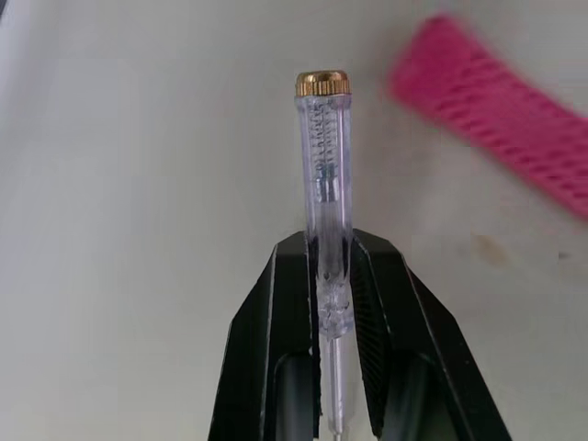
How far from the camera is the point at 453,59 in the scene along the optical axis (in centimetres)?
9.1

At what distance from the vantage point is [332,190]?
0.092 metres

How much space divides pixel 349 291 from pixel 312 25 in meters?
0.071

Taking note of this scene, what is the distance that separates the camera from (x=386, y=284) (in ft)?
0.225

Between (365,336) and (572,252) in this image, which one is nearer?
(365,336)

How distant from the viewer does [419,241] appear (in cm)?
10.3

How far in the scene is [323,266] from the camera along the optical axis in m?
0.096

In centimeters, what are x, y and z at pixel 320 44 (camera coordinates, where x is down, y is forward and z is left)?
(-4.6, 9.2, -0.7)

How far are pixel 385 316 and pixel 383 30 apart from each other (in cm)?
7.3

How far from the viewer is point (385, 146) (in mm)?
98

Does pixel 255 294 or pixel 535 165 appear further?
pixel 535 165

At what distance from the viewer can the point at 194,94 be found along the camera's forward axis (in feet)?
0.315

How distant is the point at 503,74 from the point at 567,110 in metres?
0.021

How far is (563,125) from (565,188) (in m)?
0.017

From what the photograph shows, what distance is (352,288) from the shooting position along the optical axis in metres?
0.094

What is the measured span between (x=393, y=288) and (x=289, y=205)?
0.040m

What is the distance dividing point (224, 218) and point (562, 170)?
0.095 metres

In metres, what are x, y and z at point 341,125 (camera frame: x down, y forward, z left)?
(-0.023, 0.088, -0.012)

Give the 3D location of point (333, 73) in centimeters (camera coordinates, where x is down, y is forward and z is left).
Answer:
(-3.4, 8.3, -0.9)

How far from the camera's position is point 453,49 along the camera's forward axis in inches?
3.58
